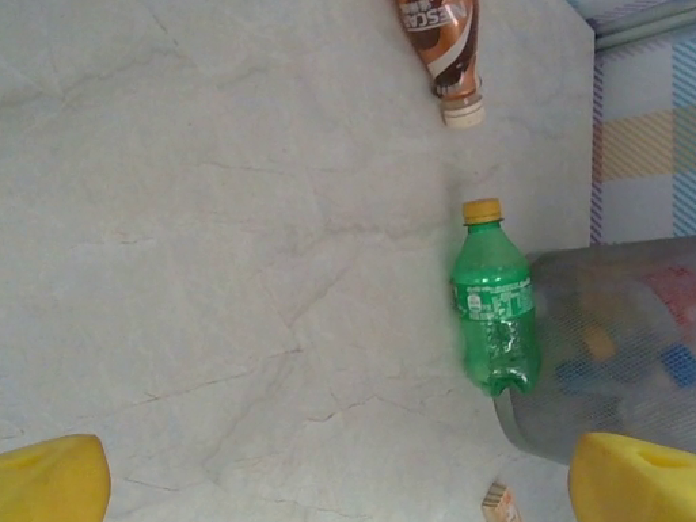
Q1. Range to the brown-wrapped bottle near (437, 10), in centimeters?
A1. 38.3 centimeters

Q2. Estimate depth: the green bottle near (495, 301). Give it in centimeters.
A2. 41.8 centimeters

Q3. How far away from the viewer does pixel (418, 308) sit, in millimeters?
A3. 424 millimeters

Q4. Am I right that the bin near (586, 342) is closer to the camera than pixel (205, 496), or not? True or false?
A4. False

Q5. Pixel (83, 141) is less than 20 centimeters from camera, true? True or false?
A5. False

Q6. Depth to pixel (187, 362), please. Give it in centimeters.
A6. 28.1 centimeters

